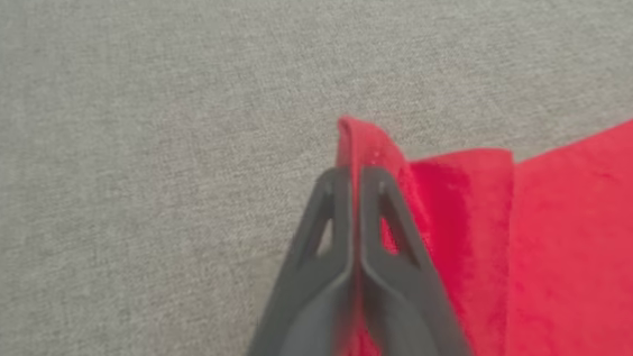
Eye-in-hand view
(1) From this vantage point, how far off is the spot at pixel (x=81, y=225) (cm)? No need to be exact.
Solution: 15 cm.
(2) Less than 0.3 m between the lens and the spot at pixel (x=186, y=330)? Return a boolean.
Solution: True
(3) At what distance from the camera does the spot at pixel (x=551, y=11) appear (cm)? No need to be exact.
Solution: 21 cm.
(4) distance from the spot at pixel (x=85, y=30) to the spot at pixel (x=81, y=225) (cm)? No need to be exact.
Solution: 8 cm.
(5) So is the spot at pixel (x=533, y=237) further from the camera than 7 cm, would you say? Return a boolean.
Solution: True
